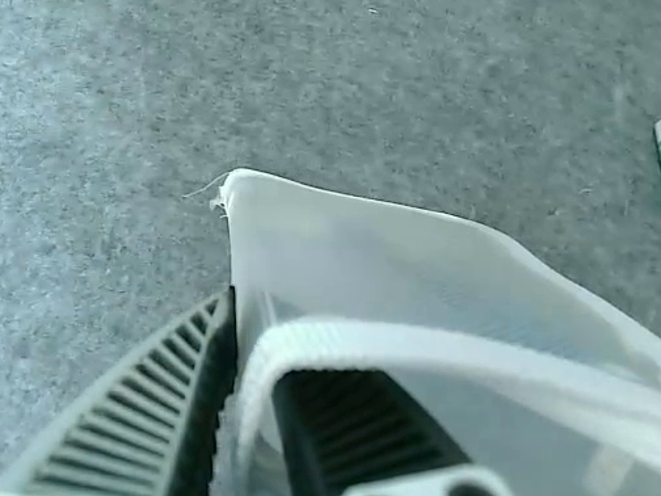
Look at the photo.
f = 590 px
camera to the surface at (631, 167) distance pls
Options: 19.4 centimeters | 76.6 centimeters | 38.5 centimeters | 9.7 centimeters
38.5 centimeters
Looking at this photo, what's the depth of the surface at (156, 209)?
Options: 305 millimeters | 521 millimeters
305 millimeters
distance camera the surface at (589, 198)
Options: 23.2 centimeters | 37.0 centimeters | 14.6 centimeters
37.0 centimeters
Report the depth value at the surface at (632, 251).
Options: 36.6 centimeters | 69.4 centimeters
36.6 centimeters
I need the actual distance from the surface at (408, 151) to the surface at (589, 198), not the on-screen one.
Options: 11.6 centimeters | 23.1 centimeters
11.6 centimeters
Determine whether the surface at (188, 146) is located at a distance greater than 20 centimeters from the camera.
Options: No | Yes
Yes
